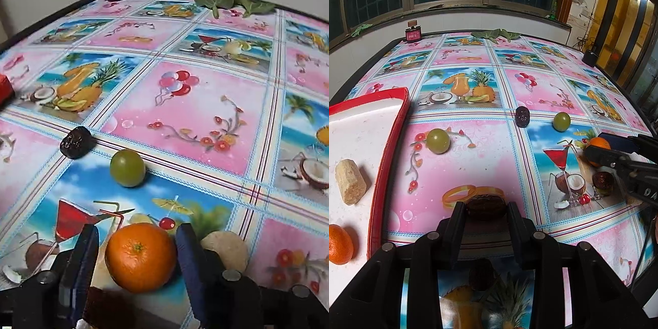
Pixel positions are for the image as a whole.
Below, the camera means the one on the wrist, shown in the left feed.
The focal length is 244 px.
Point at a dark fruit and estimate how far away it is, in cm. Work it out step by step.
Pixel: (76, 141)
Opposite edges: (62, 155), (91, 132)
Size in the image = √((91 − 62)² + (155 − 132)²) = 37 px
Real size ≈ 2.8 cm
Distance = focal length × real size ÷ size in the image = 244 × 2.8 ÷ 37 = 18.5 cm
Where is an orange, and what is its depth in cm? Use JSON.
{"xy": [140, 256], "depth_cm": 10.3}
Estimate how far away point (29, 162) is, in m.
0.20
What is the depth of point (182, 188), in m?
0.16
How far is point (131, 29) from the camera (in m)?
0.36
